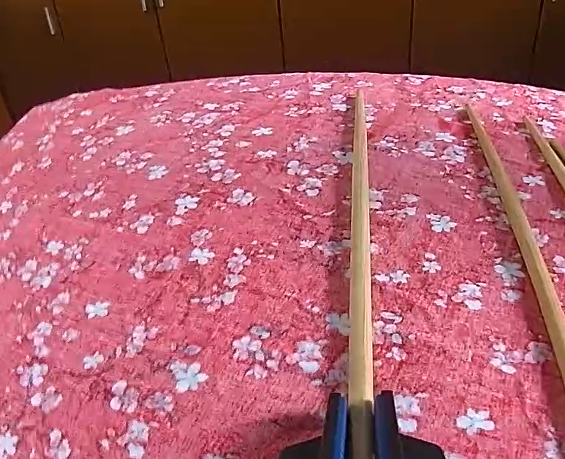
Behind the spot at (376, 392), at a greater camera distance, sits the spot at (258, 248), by 2.0 inches.
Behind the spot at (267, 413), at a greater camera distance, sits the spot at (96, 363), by 0.8 inches.
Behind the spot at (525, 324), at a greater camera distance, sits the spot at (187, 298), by 1.1 inches.
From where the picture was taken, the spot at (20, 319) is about 6.4 inches away.
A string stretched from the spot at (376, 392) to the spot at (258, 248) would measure 2.9 inches.
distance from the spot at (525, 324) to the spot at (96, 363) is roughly 5.8 inches
